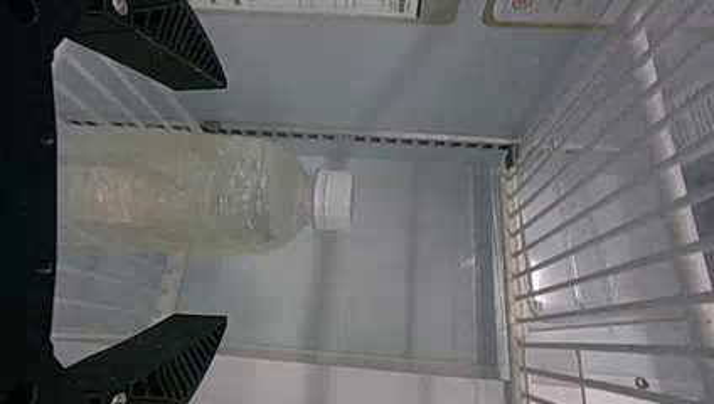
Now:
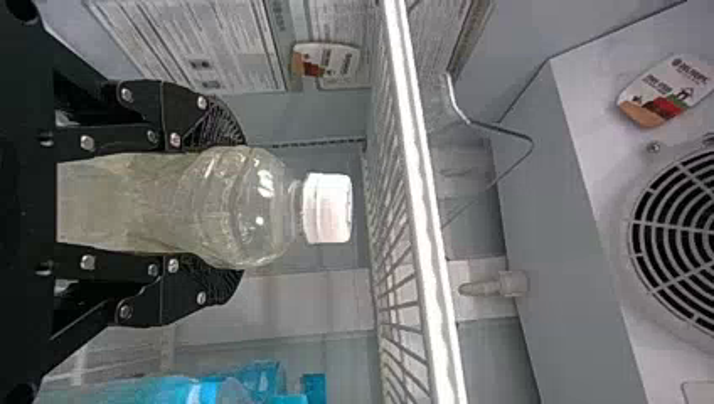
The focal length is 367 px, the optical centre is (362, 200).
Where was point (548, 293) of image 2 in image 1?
out of view
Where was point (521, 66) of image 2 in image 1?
out of view
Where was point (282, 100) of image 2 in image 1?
[405, 35]
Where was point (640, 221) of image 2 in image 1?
out of view
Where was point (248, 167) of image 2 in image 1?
moved
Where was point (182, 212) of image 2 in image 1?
moved
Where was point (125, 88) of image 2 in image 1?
moved
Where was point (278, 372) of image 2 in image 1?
out of view
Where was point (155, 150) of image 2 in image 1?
moved
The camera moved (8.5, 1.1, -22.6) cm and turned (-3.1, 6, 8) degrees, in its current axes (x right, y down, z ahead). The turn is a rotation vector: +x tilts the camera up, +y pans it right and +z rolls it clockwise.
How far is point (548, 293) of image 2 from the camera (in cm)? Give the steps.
In image 1: out of view, so can't triangulate
Estimated depth ≈ 42.6 cm
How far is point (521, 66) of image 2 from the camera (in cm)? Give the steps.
In image 1: out of view, so can't triangulate
Estimated depth ≈ 41.4 cm
